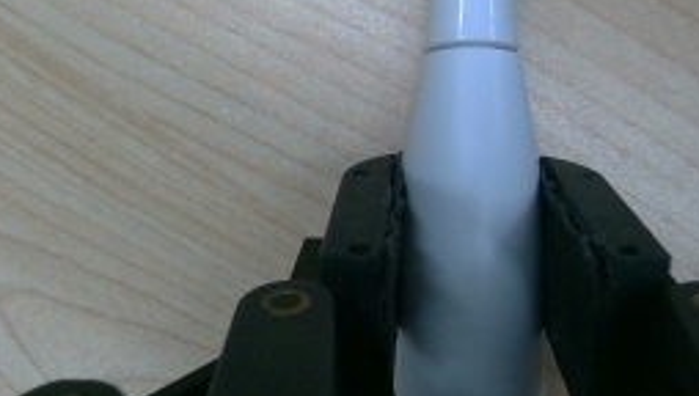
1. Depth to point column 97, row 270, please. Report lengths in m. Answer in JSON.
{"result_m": 0.120}
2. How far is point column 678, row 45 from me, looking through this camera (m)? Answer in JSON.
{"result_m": 0.104}
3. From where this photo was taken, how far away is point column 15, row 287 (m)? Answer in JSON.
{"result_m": 0.122}
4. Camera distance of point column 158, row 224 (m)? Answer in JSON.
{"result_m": 0.118}
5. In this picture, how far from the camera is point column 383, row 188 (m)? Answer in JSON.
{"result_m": 0.086}
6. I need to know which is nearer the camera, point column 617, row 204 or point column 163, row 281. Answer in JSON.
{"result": "point column 617, row 204"}
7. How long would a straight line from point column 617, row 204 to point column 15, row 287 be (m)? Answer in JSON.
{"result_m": 0.110}
